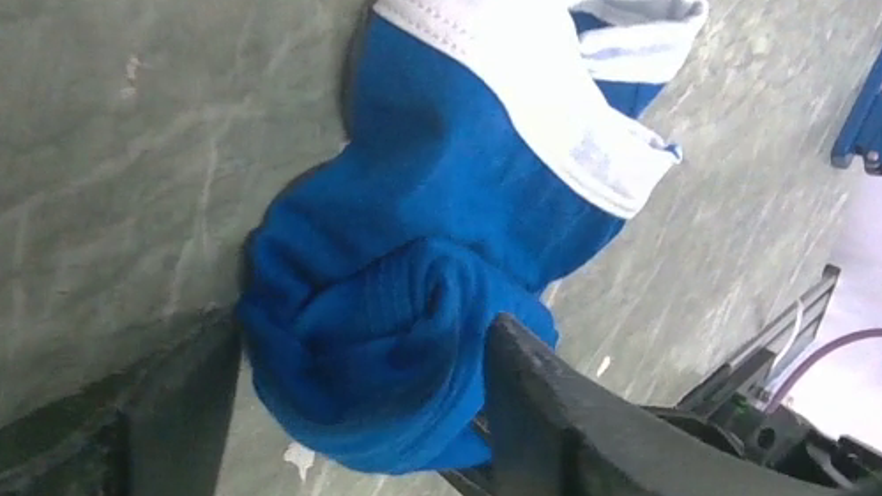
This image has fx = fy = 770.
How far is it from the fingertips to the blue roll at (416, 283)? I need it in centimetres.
1.6 centimetres
